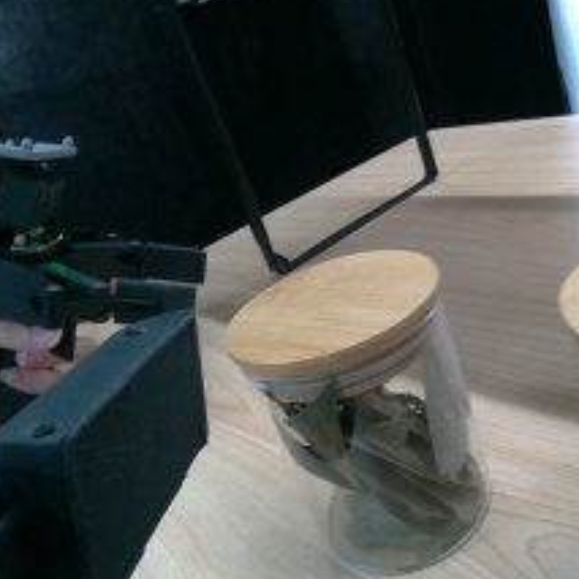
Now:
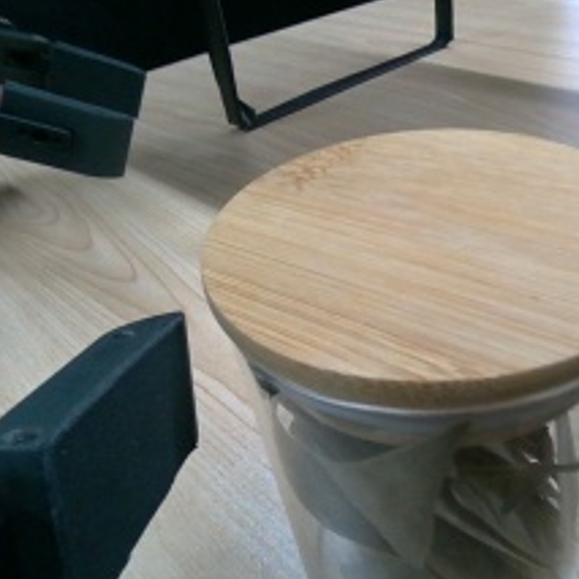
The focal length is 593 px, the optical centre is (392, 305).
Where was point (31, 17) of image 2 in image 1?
[123, 219]
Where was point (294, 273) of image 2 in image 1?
[263, 334]
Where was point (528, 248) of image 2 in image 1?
[367, 303]
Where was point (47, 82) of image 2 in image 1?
[143, 268]
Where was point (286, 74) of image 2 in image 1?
[313, 227]
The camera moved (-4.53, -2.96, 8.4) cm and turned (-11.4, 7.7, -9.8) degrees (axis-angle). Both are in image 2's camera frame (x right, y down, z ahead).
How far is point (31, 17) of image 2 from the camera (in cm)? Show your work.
In image 1: (123, 219)
Lens distortion: small
With the camera's turn undone = (123, 219) rotated by (11.4, -7.7, 9.8) degrees = (32, 22)
Parallax in y = 22 - 17 = 5 px, too small to triangulate
Depth by eye ≈ 99.5 cm
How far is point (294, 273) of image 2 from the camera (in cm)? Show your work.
In image 1: (263, 334)
Lens distortion: small
With the camera's turn undone = (263, 334) rotated by (11.4, -7.7, 9.8) degrees = (181, 184)
Parallax in x = 181 - 294 = -113 px
Pixels from centre = 181 - 392 = -211 px
Depth = (focal length * move right - pixels from centre * move ahead) / parallax = (593 * (-4.53) - (-211) * 8.4) / (-113) = (-2686.29 - (-1772.4)) / (-113) = -913.89 / (-113) = 8.1 cm
